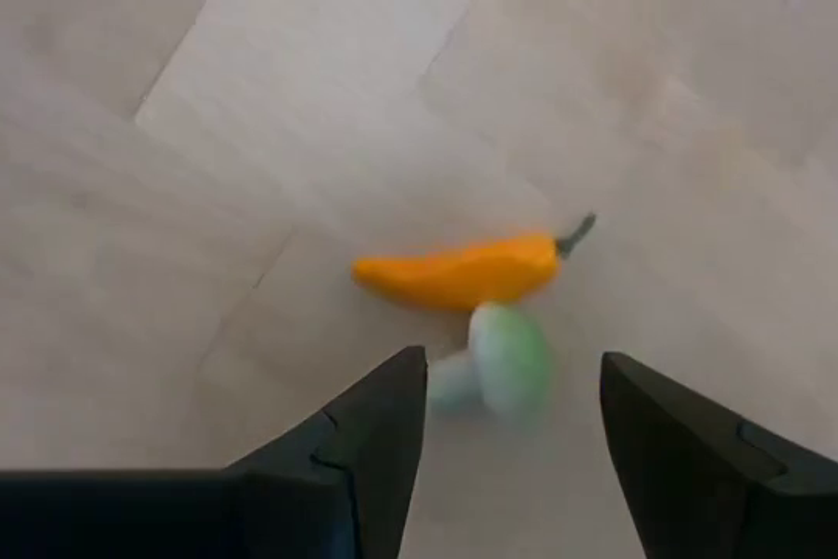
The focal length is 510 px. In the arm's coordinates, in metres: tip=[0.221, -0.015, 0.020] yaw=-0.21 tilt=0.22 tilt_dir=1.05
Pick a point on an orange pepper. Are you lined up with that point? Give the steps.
Orange pepper: at (461, 267)
Going straight down, the gripper lands at: (509, 346)
Gap right in the picture ≈ -0.012 m
Gap up in the picture ≈ 0.020 m
Picture right, in the arm's axes = (cos(yaw), sin(yaw)) = (cos(-0.21), sin(-0.21)) = (0.978, -0.208)
Picture up, in the arm's axes = (-sin(yaw), cos(yaw)) = (0.208, 0.978)
Move = gap right × picture right + gap up × picture up = -0.012 × (0.978, -0.208) + 0.020 × (0.208, 0.978) = (-0.008, 0.022) m
Goal = tip + move = (0.221, -0.015) + (-0.008, 0.022) = (0.213, 0.007) m
Distance to move = √((-0.008)² + 0.022²) = 0.023 m
Lined up (within 0.02 m)? 0.023 ≥ 0.02, so no
